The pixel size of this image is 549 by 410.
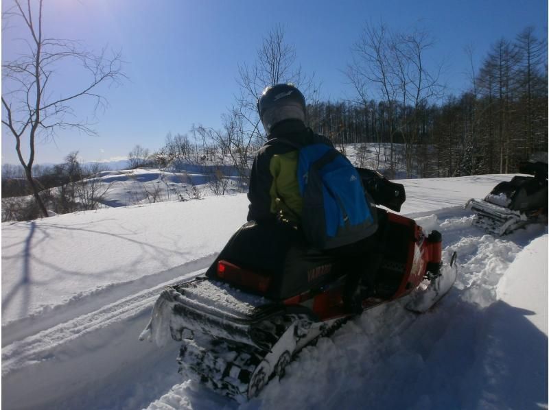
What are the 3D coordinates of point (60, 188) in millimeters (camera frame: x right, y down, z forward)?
(-9354, -733, 14188)

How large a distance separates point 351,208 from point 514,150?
77.3ft

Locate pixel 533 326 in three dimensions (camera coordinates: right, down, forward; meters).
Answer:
(1.60, 0.75, 2.01)

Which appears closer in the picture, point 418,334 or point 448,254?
point 418,334

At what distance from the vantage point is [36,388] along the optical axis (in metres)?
1.84

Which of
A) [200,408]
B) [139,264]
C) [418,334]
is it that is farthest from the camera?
[139,264]

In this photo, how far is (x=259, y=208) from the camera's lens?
191cm

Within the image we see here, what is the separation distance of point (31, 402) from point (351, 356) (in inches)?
72.6

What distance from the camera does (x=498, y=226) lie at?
4.48m

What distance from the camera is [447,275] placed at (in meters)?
2.78

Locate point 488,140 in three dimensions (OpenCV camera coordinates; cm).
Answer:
(1467, -444, 2225)

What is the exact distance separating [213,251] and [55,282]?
141 cm

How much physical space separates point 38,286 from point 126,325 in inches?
35.7

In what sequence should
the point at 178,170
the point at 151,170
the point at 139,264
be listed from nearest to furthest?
1. the point at 139,264
2. the point at 178,170
3. the point at 151,170

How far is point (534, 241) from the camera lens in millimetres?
3949

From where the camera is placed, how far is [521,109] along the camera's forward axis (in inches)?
741

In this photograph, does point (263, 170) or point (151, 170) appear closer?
point (263, 170)

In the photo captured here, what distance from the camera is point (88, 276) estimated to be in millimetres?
2789

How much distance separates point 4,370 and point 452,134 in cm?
3347

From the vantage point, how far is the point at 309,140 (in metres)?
1.87

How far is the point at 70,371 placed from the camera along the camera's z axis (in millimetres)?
1958

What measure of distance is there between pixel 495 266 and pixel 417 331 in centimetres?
168

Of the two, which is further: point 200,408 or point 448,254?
point 448,254
